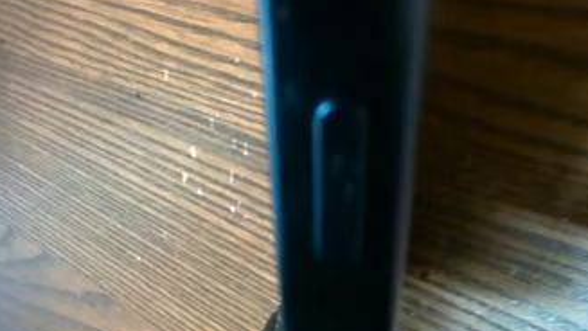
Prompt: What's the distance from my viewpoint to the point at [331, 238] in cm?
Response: approx. 5.6 centimeters

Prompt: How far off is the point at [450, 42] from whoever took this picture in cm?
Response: approx. 10.4 centimeters

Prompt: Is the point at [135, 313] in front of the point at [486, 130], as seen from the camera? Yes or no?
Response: no

